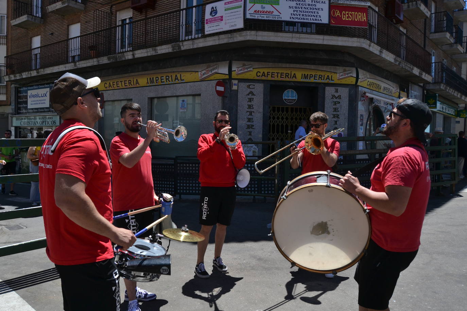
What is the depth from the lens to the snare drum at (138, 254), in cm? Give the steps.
Edge pixels: (114, 251), (166, 251)
Actual size across the view ≈ 34.2 cm
Size in pixels = 166 − 114 = 52 px
Focal length ≈ 380 px
Distance from the camera = focal length × actual size ÷ size in pixels = 380 × 34.2 ÷ 52 = 249.9 cm
